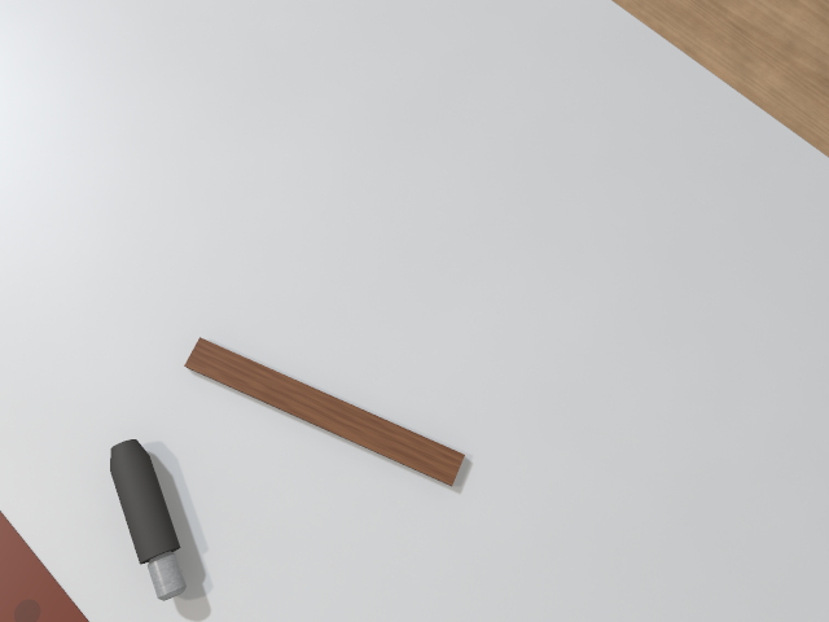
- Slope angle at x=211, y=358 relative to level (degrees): 0
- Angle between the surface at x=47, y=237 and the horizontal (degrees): 0
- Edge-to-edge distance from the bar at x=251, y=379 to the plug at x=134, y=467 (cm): 3.0
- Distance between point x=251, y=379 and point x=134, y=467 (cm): 4.9
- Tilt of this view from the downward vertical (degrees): 17
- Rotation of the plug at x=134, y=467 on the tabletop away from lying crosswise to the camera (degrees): 66
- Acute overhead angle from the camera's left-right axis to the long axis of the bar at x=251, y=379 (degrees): 24
